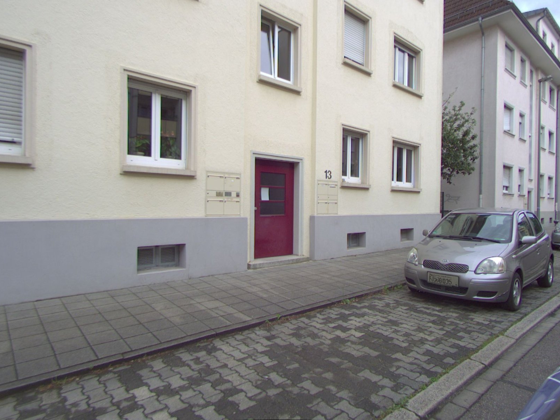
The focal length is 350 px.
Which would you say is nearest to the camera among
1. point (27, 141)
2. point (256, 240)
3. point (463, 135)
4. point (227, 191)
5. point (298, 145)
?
point (27, 141)

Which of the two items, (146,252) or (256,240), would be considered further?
(256,240)

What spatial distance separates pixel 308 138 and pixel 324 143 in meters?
0.43

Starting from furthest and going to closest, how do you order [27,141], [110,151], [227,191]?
[227,191] → [110,151] → [27,141]

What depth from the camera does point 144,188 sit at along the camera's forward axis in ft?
18.5

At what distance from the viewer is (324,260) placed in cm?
814

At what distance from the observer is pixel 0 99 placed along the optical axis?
4.55 metres

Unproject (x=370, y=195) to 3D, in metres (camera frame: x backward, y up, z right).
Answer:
(-9.74, 0.38, 2.54)

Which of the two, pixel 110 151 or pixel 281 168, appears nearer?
pixel 110 151

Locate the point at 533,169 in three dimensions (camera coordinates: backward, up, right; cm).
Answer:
(-2166, 245, 1579)

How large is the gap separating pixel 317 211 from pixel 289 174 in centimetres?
111

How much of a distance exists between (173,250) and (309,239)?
3.38 meters

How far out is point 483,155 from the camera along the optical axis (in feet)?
56.6

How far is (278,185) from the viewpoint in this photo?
9146mm

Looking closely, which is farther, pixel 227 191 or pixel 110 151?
pixel 227 191

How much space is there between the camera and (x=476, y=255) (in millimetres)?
5125

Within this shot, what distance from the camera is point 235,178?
6.79 metres

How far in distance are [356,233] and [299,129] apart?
332cm

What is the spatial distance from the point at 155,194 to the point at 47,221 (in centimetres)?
157

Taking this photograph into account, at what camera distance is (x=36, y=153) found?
15.4ft

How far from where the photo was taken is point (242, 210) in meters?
6.91

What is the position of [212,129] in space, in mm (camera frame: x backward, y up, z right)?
(-6448, 1441, -1257)

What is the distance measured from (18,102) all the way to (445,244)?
6.60 metres
